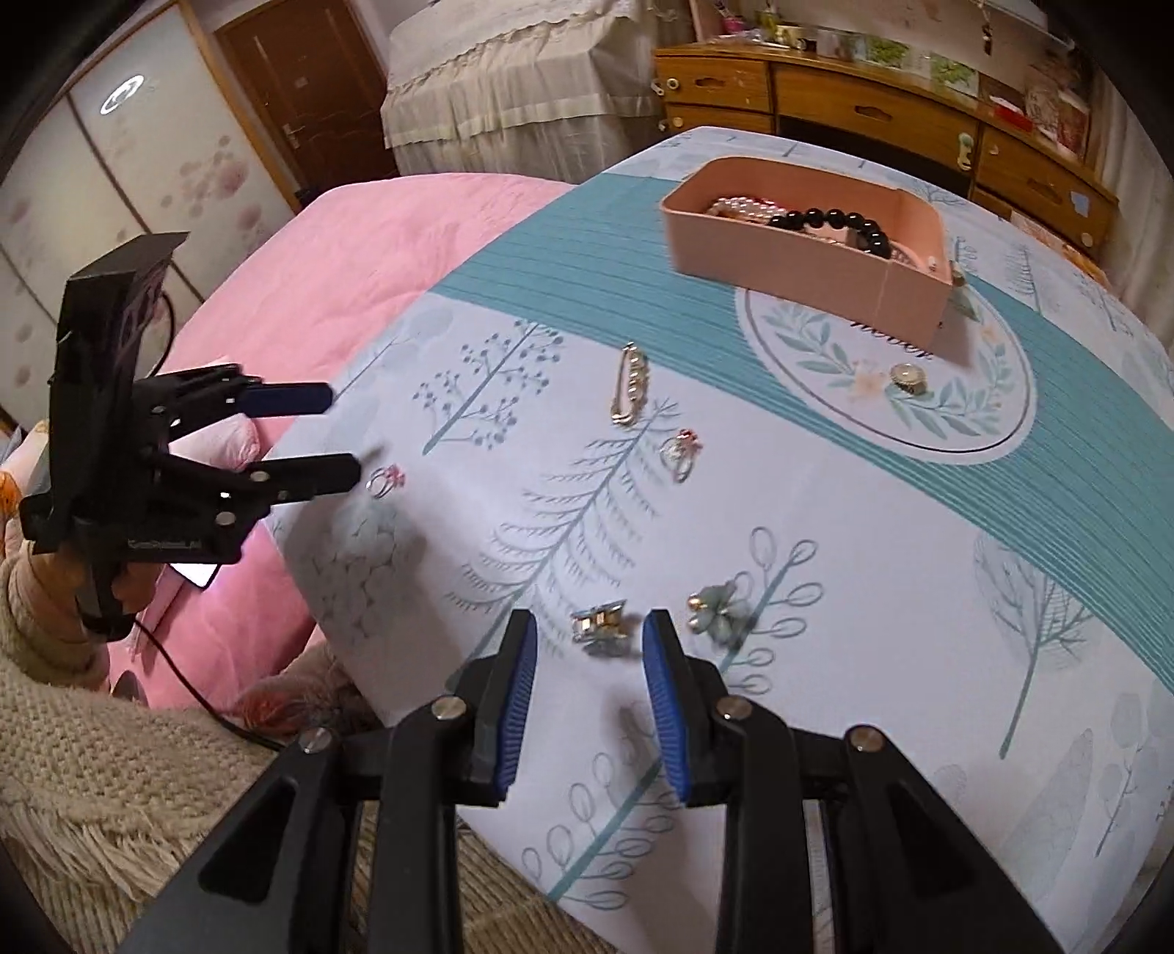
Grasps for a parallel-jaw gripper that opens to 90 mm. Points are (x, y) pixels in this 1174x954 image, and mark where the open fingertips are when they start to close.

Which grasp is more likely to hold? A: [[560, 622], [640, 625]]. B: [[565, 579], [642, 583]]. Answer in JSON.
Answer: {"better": "A", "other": "misses"}

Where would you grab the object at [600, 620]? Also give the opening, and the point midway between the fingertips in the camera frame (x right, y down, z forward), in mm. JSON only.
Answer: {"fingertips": [[538, 625], [663, 629]], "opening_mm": 49, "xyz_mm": [4, 46, 166]}

